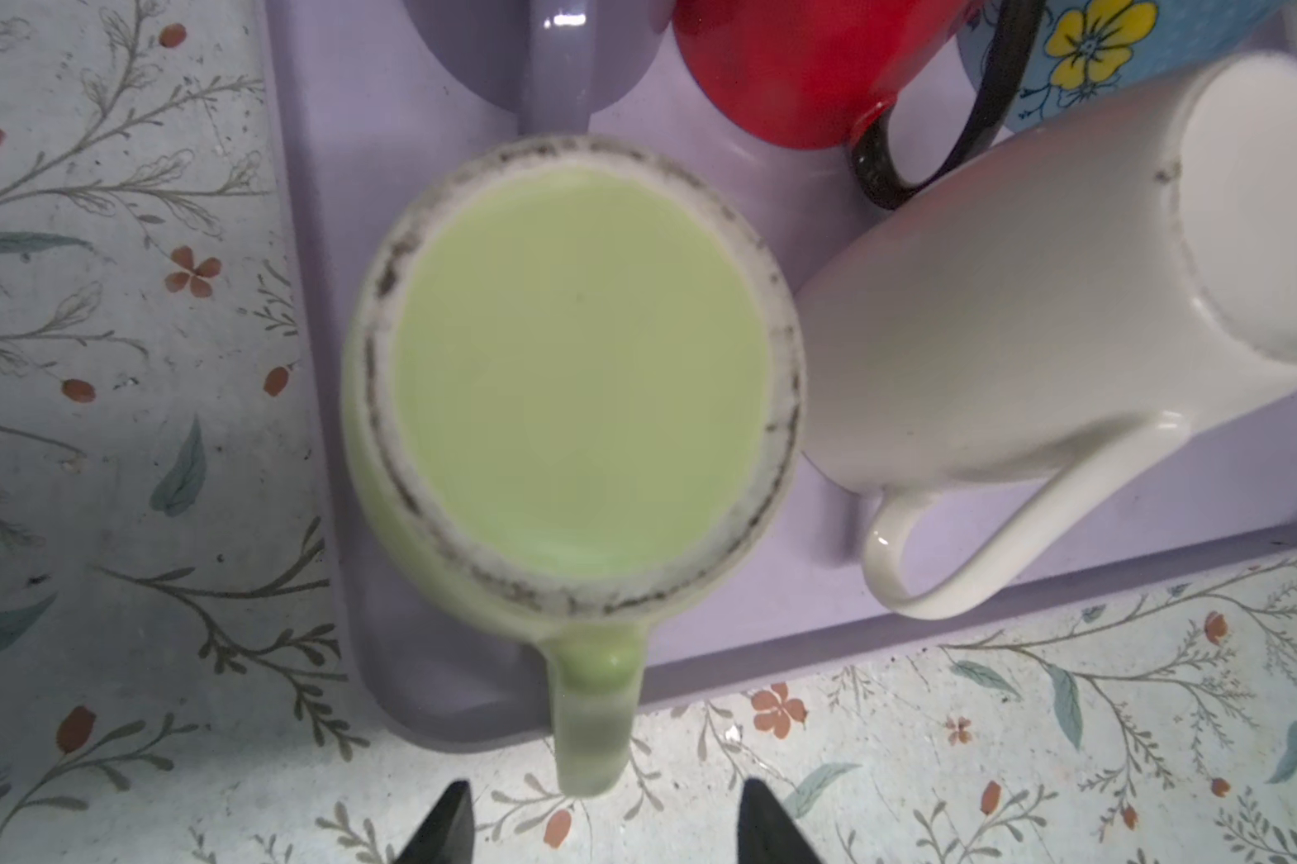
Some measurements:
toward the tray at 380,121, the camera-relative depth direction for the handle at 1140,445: farther
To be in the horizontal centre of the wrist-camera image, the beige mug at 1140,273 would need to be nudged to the left.
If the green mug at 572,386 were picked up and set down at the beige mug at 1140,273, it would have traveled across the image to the right.
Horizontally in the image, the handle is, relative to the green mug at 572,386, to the right.
